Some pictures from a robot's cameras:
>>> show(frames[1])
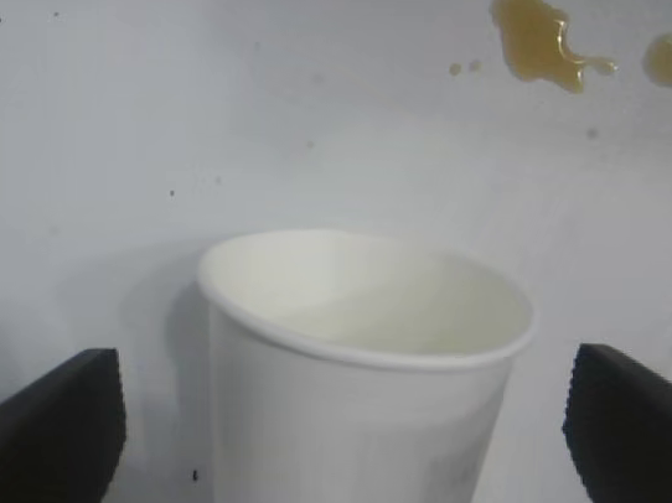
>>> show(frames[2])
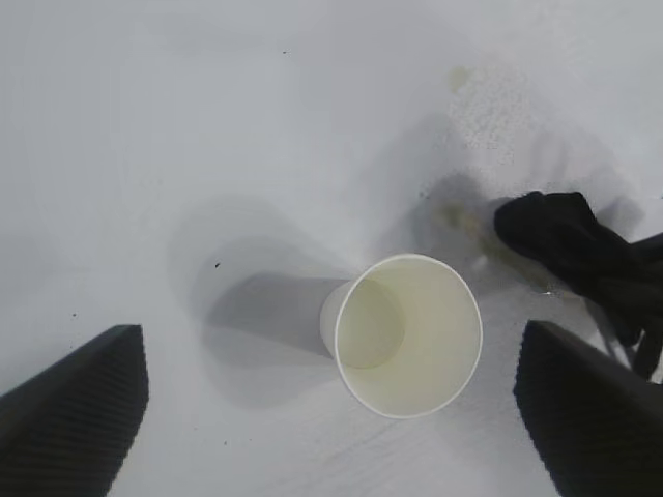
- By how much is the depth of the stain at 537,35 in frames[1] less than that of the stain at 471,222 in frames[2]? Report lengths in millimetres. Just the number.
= 181
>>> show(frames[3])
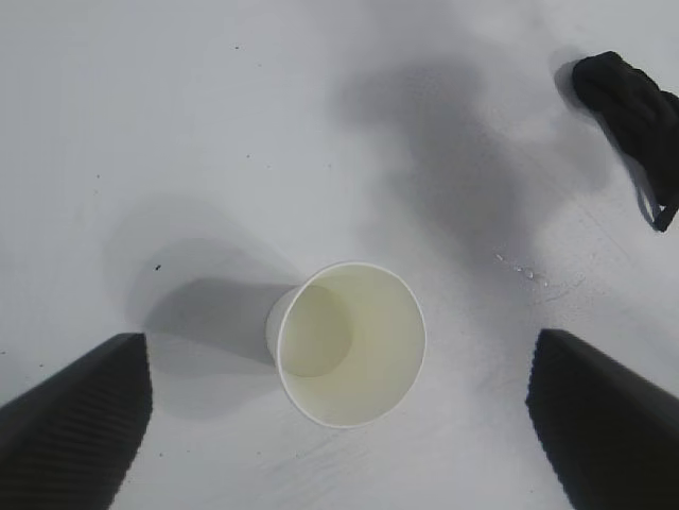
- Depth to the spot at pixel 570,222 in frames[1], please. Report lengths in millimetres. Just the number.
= 158
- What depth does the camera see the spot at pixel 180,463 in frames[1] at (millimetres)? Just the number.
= 173
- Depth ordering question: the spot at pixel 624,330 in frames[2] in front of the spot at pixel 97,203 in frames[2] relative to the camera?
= no
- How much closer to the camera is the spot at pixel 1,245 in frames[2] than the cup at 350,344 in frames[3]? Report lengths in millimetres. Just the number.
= 47
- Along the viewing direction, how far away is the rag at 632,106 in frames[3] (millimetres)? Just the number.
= 379
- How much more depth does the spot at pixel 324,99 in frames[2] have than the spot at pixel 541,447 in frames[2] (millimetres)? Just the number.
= 205
